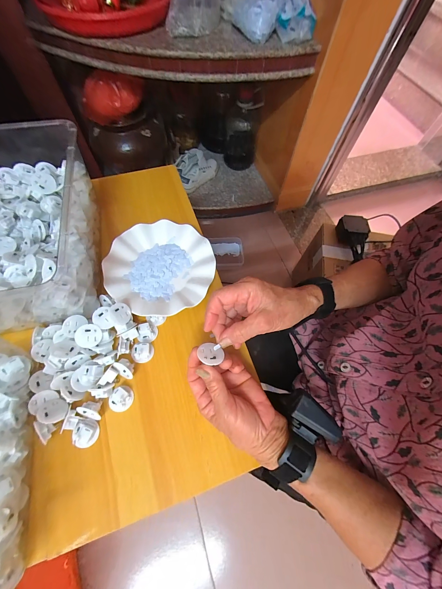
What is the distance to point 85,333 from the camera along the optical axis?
1.046 feet

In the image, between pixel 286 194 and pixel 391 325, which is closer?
pixel 391 325

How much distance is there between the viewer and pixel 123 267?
15.76 inches

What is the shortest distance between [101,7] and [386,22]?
77.9cm

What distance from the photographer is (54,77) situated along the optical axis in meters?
0.779

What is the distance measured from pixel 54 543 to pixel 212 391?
252 mm

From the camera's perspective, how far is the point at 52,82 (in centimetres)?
78.5

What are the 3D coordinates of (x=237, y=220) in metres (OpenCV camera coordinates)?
(0.083, -0.375, 1.158)

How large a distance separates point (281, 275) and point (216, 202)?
18.52 inches

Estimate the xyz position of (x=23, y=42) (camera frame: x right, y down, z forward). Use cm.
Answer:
(-59.0, -75.2, 68.2)

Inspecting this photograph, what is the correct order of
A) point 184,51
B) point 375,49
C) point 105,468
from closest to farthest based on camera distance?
point 105,468 → point 184,51 → point 375,49

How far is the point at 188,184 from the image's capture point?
41.90 inches

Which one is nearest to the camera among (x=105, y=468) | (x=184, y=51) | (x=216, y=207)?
(x=105, y=468)

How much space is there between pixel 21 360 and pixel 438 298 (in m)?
0.501

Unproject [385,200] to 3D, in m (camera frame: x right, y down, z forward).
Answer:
(0.895, -0.510, 1.242)

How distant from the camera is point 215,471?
0.976ft

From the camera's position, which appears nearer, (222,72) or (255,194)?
(222,72)

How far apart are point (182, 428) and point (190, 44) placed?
0.916 meters

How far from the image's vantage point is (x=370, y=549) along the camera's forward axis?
229 mm

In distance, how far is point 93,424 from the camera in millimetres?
306

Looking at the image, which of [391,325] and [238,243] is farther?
[238,243]

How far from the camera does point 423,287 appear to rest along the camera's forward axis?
256 mm

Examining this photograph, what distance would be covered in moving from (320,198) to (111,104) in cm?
98.0
